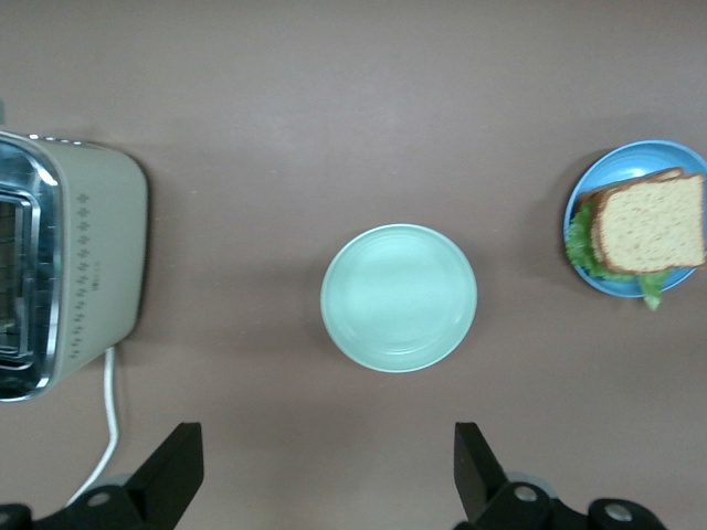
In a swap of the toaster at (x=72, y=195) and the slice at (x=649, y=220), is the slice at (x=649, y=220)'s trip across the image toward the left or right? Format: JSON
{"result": "left"}
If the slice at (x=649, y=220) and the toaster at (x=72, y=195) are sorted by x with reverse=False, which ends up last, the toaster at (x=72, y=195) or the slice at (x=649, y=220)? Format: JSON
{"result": "the slice"}
